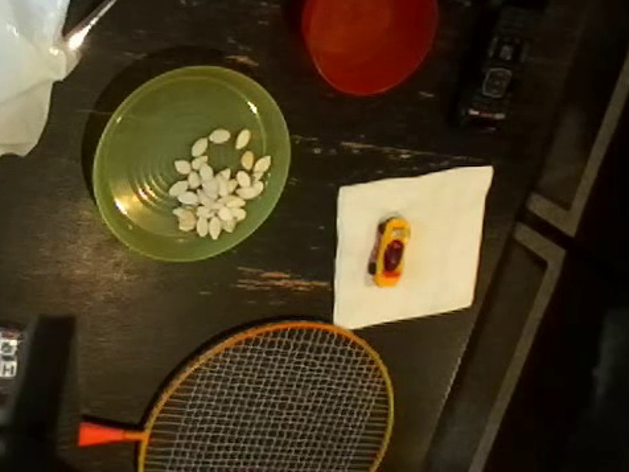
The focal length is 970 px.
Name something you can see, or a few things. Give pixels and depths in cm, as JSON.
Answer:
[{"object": "toy car", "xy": [389, 251], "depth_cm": 100.9}, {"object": "white napkin", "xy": [438, 209], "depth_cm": 102.1}]

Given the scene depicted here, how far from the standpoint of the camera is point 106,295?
0.900m

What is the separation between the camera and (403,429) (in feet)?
3.724

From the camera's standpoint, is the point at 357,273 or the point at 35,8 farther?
the point at 357,273

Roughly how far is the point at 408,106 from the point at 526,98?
13.0 centimetres

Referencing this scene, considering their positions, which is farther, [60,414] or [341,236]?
[341,236]

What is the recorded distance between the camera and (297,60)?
0.885 m

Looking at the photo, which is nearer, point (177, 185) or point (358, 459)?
point (177, 185)

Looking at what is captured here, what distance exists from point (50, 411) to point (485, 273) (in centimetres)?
98.6

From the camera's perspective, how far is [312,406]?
1.062 metres

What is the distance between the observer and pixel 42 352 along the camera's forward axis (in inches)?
5.41

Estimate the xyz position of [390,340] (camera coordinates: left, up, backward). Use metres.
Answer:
(-0.078, -0.113, -1.072)

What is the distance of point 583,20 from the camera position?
0.995 m

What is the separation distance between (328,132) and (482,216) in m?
0.214

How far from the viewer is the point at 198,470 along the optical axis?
103.5 centimetres

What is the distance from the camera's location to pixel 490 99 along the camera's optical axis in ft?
3.183

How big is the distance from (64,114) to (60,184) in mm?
64

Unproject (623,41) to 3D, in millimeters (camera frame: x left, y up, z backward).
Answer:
(-416, 268, -1421)
